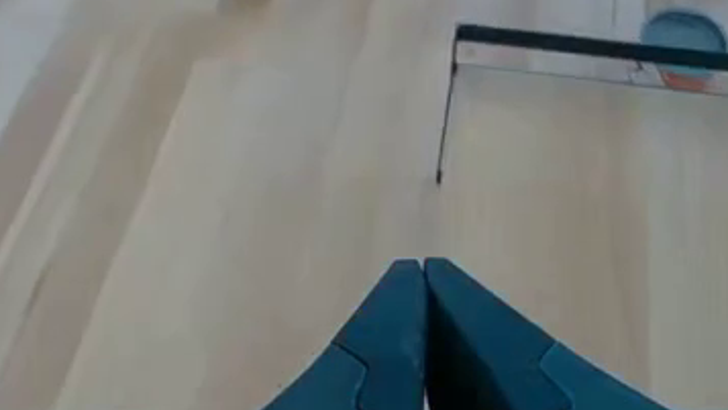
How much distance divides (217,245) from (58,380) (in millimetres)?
145

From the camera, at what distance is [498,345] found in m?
0.075

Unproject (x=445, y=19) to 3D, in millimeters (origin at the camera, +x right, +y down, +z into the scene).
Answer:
(73, -166, 583)

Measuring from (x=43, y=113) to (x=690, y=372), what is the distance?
51.8cm

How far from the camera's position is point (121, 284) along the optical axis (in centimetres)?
49.4

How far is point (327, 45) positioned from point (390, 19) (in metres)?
0.063

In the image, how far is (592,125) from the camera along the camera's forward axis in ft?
1.187

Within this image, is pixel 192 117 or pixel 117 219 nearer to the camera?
pixel 117 219

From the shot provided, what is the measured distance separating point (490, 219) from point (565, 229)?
0.038m

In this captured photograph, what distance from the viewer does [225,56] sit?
0.575 meters

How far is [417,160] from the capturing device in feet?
1.729

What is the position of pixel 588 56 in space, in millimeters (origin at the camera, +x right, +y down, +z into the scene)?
(120, -80, 350)

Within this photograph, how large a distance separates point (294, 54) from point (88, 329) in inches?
11.00

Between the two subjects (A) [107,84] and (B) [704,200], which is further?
(A) [107,84]

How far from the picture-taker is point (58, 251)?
50.6 centimetres

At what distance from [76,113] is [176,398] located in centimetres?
26.1

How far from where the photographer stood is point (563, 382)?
0.216 ft

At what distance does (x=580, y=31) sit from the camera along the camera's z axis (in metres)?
0.572

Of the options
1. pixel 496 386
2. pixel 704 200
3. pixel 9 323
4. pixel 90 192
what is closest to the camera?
pixel 496 386

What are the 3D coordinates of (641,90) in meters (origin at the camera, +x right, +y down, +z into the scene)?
(0.156, -0.064, 0.369)

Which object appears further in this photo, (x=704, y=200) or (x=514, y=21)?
(x=514, y=21)

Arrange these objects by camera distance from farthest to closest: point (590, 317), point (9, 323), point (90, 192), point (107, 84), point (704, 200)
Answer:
point (107, 84) > point (90, 192) > point (9, 323) > point (704, 200) > point (590, 317)

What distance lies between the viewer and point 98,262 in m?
0.501
